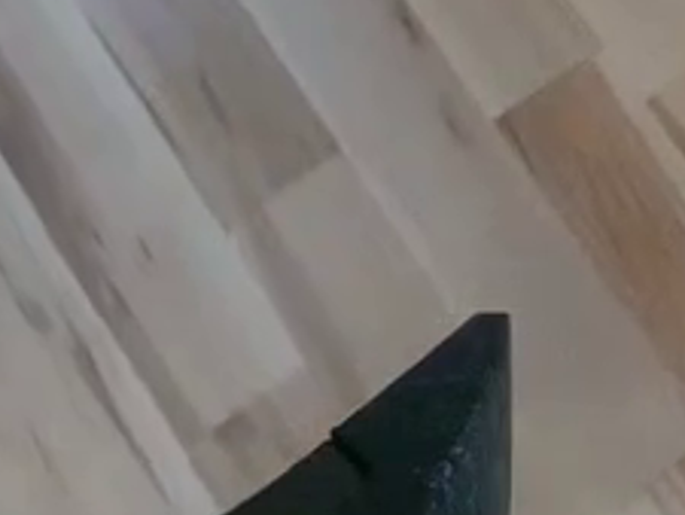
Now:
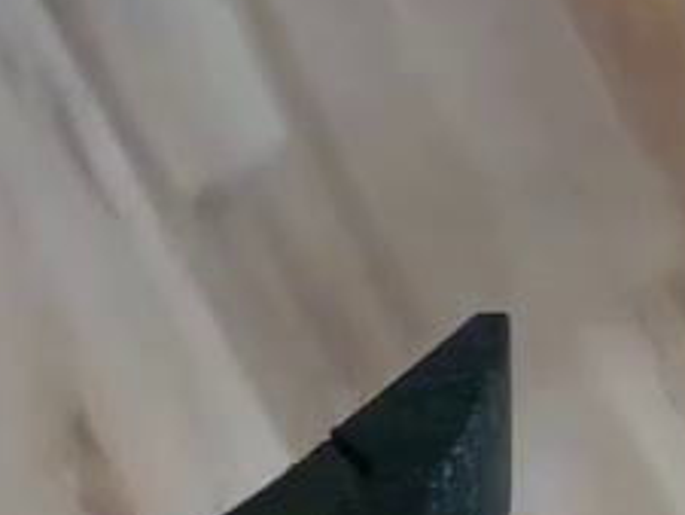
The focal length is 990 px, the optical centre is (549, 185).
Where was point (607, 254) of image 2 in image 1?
[620, 441]
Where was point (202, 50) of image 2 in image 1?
[216, 284]
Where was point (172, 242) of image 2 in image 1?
[198, 474]
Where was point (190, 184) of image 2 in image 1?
[212, 417]
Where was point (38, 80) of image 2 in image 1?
[62, 330]
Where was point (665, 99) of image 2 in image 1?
[658, 283]
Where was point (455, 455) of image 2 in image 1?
on the gripper
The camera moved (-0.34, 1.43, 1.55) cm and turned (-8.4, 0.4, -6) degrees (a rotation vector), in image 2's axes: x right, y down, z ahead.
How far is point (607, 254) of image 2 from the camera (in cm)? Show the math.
In image 1: (620, 441)
Lens distortion: small
Corrected for the turn = (620, 441) rotated by (8.4, -0.4, 6) degrees = (592, 296)
Disparity in y = 296 - 254 = 42 px
Pixels from centre = 296 - 185 = 111 px
Depth = (focal length · move down - pixels from centre · move ahead) / disparity = (990 · 1.43 - 111 · 1.55) / 42 = (1415.7 - 172.05) / 42 = 1243.65 / 42 = 29.6 cm
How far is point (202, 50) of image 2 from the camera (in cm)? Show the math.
In image 1: (216, 284)
Lens distortion: small
Corrected for the turn = (216, 284) rotated by (8.4, -0.4, 6) degrees = (208, 103)
Disparity in y = 103 - 50 = 53 px
Pixels from centre = 103 - 185 = -82 px
Depth = (focal length · move down - pixels from centre · move ahead) / disparity = (990 · 1.43 - (-82) · 1.55) / 53 = (1415.7 - (-127.1)) / 53 = 1542.8 / 53 = 29.1 cm
